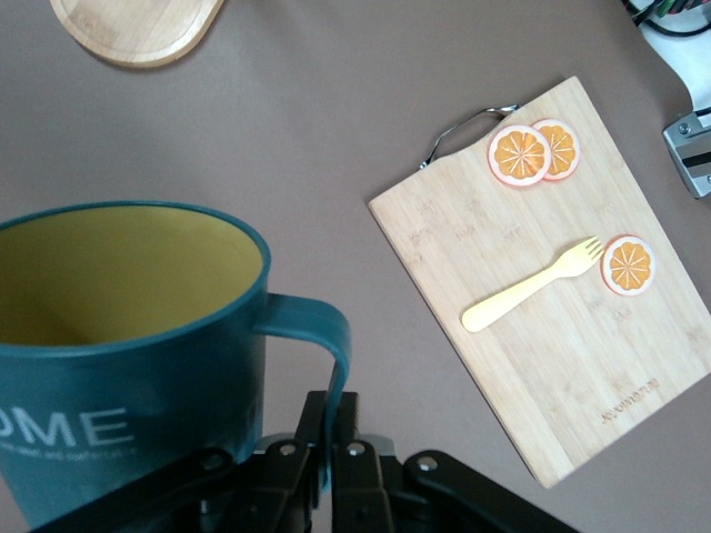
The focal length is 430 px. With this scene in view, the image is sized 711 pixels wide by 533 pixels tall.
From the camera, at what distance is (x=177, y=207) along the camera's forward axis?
0.147 m

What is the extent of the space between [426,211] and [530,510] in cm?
32.2

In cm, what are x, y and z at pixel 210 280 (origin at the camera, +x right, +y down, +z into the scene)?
(-5.3, 0.3, 15.4)

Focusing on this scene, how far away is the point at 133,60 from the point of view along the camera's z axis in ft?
1.218

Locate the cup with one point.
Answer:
(122, 333)

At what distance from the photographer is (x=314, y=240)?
0.403 m

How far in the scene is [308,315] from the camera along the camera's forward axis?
12.1 cm

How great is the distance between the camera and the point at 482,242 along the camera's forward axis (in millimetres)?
404

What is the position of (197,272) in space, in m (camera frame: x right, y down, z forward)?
(-0.058, 0.000, 0.155)

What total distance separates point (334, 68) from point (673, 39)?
1.181 ft

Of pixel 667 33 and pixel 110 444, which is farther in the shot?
pixel 667 33

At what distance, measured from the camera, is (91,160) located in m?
0.379

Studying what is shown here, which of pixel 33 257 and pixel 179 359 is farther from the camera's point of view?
pixel 33 257

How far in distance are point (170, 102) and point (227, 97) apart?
0.050 meters

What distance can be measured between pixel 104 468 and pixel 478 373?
0.358 meters

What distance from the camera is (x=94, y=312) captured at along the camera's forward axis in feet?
0.511

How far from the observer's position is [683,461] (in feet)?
1.469

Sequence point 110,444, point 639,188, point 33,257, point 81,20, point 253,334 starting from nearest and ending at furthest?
point 110,444
point 253,334
point 33,257
point 81,20
point 639,188
